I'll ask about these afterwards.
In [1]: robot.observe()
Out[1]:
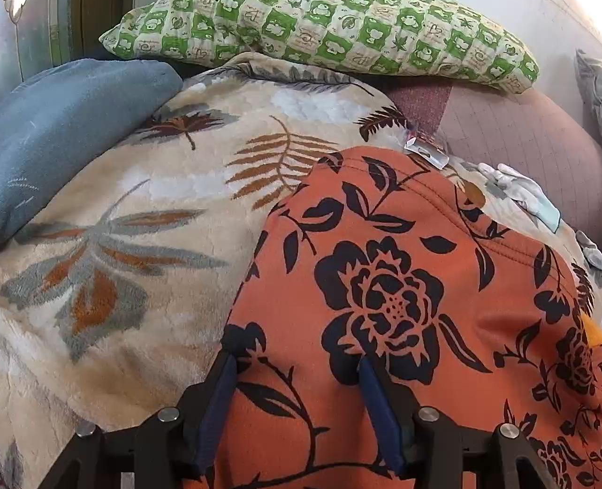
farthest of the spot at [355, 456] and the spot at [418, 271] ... spot at [418, 271]
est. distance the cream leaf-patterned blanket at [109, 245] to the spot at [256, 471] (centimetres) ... 16
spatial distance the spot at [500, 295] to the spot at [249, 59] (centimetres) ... 41
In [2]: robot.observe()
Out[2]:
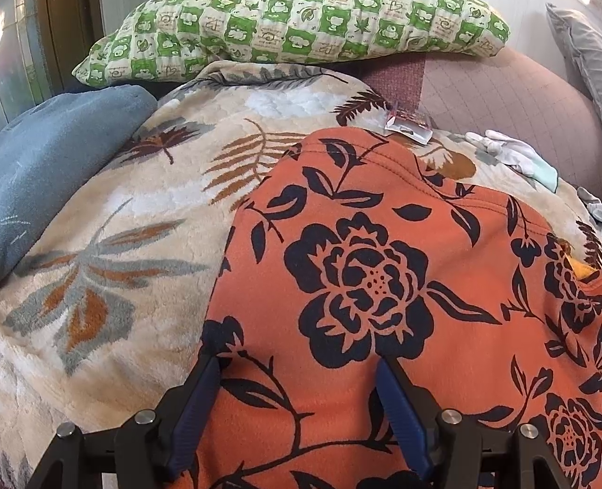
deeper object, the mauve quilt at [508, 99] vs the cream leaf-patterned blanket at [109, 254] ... mauve quilt
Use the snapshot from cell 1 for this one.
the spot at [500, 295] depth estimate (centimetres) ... 14
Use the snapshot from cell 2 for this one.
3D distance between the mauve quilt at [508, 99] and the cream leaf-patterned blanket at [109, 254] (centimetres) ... 56
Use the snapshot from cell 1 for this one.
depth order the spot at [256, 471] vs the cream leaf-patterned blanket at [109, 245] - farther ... cream leaf-patterned blanket at [109, 245]
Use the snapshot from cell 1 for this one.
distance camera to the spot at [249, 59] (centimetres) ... 35
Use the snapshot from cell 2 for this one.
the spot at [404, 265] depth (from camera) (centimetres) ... 13
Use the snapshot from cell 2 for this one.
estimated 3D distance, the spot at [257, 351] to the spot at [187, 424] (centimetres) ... 4
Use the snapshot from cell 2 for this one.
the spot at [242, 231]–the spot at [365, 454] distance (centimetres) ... 11
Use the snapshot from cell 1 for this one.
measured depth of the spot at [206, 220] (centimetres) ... 19
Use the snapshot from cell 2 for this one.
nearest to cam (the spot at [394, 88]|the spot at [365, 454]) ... spot at [365, 454]
